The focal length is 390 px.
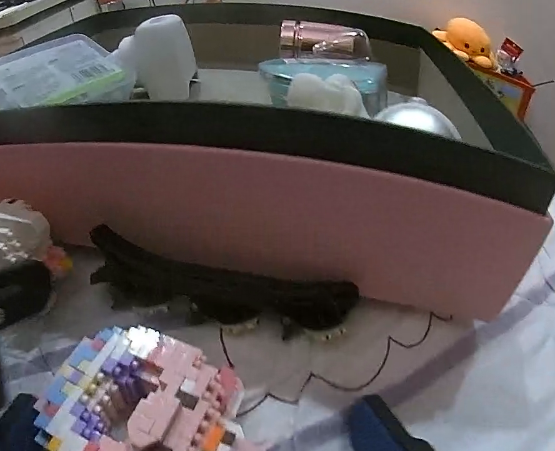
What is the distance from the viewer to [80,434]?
77 mm

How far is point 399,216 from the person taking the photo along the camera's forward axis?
104mm

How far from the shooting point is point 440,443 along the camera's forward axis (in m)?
0.100

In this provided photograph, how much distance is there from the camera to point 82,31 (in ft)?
0.898

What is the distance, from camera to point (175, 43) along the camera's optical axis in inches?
8.56

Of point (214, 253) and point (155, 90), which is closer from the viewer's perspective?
point (214, 253)

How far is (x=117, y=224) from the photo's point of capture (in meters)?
0.126

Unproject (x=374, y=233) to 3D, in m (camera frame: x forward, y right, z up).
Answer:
(0.110, 0.028, -0.001)

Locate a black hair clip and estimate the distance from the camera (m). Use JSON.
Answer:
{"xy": [222, 289], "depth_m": 0.122}

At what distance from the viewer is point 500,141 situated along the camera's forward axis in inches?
5.04

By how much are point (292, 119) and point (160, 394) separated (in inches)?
3.00

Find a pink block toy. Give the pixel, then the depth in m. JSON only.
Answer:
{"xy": [140, 426], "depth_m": 0.078}

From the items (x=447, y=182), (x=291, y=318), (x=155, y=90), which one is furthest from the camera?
(x=155, y=90)

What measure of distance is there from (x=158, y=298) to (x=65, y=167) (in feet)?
0.183

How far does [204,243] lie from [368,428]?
0.076 meters

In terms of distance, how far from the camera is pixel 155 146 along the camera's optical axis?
0.338 feet

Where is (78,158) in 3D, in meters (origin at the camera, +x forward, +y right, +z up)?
(0.109, -0.061, 0.023)

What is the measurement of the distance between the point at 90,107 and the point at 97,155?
1.5 cm

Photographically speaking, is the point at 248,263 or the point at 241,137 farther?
the point at 248,263
